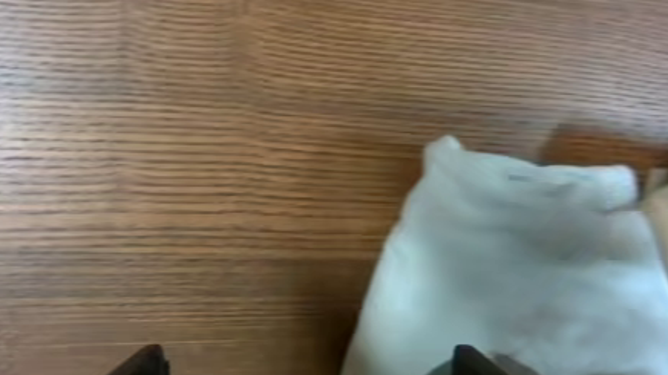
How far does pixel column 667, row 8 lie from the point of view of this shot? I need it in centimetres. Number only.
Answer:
20.8
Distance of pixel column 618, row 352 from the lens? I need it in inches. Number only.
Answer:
7.4
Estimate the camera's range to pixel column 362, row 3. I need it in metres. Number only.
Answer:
0.178
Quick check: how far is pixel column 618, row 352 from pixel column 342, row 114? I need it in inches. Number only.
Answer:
5.4
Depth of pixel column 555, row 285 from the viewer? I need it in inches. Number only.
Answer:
7.1
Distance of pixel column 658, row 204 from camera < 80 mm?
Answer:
No
